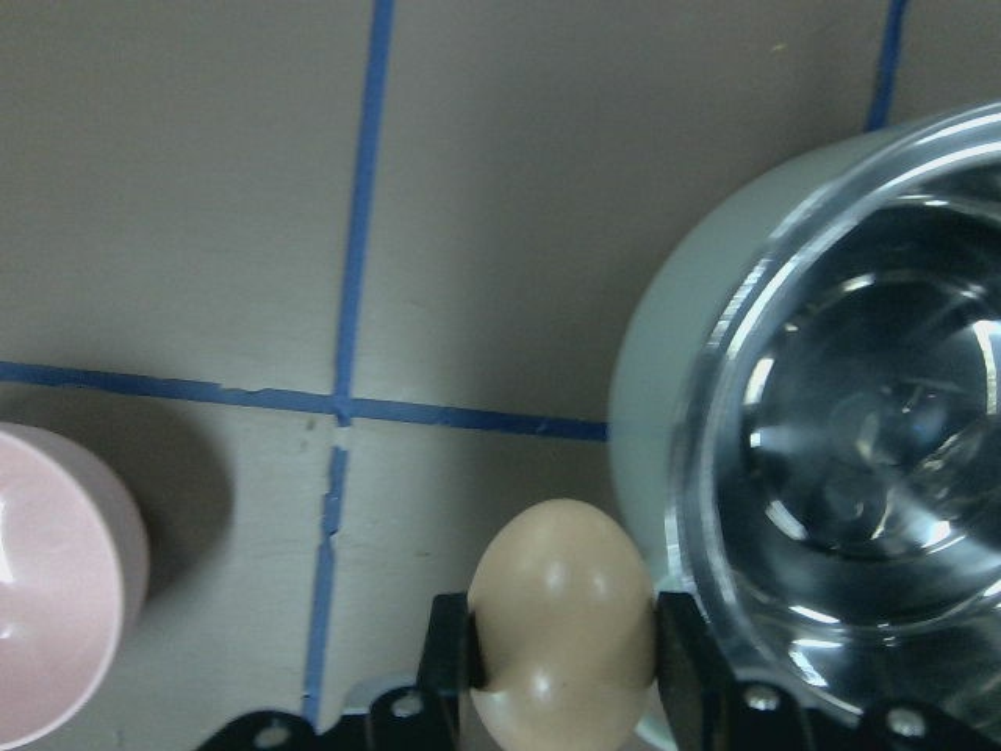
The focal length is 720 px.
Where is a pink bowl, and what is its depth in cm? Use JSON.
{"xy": [74, 554], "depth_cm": 37.0}
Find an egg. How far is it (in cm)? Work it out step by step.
Location: (560, 593)
Edge pixels: (476, 625), (652, 625)
Size in pixels = 652 - 476 = 176 px
Real size ≈ 3.6 cm
Distance from the camera = focal length * real size / size in pixels = 720 * 3.6 / 176 = 14.7 cm
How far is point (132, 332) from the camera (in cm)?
36.3
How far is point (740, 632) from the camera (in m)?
0.243
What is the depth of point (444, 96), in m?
0.346
